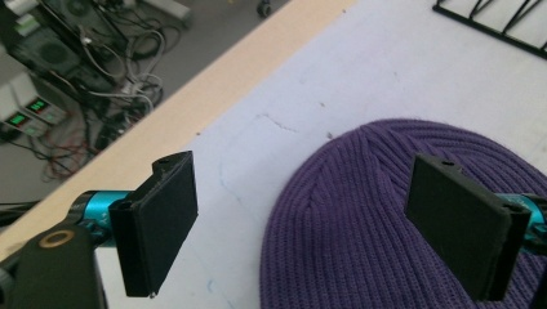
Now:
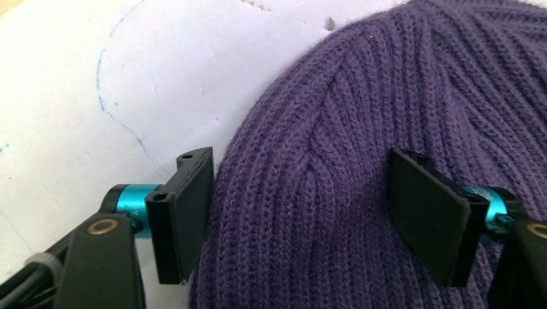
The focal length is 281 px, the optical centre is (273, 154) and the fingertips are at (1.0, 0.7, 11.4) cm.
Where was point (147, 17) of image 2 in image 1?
[242, 141]
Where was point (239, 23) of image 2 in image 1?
[284, 140]
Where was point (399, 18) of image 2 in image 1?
[352, 136]
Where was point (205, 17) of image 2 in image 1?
[268, 139]
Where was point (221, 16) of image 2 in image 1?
[275, 137]
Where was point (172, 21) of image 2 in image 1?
[254, 142]
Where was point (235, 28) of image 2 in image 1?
[282, 143]
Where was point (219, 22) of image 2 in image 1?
[275, 140]
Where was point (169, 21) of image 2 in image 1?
[253, 142]
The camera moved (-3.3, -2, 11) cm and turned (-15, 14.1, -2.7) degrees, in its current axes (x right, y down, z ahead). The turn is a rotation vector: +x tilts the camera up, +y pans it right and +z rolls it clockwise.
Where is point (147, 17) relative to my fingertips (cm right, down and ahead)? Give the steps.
Same point in image 1: (242, 141)
Lens distortion: small
Corrected for the turn = (242, 141) rotated by (15, -14.1, 2.7) degrees = (167, 58)
Shift in y = 58 − 17 = 41 px
Pixels from centre = 58 − 154 = -96 px
Depth = (focal length × move down − pixels from centre × move ahead) ÷ shift = (281 × (-2) − (-96) × 11) ÷ 41 = (-562 − (-1056)) ÷ 41 = 494 ÷ 41 = 12.0 cm
Right of the camera = (x − centre x) × depth ÷ focal length = (147 − 273) × 12.0 ÷ 281 = -5.4 cm
Down from the camera = (y − centre y) × depth ÷ focal length = (17 − 154) × 12.0 ÷ 281 = -5.9 cm
From the fingertips = (right, down, depth) − fingertips = (-5.4, -5.9, 12.0) − (1.0, 0.7, 11.4) = (-6.4, -6.6, 0.6) cm
Between the fingers? no
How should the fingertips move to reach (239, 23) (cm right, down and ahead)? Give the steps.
Same point in image 1: (284, 140)
Lens distortion: small
Corrected for the turn = (284, 140) rotated by (15, -14.1, 2.7) degrees = (215, 61)
Shift in y = 61 − 23 = 38 px
Pixels from centre = 61 − 154 = -93 px
Depth = (focal length × move down − pixels from centre × move ahead) ÷ shift = (281 × (-2) − (-93) × 11) ÷ 38 = (-562 − (-1023)) ÷ 38 = 461 ÷ 38 = 12.1 cm
Right of the camera = (x − centre x) × depth ÷ focal length = (239 − 273) × 12.1 ÷ 281 = -1.5 cm
Down from the camera = (y − centre y) × depth ÷ focal length = (23 − 154) × 12.1 ÷ 281 = -5.6 cm
From the fingertips = (right, down, depth) − fingertips = (-1.5, -5.6, 12.1) − (1.0, 0.7, 11.4) = (-2.5, -6.3, 0.7) cm
Between the fingers? no
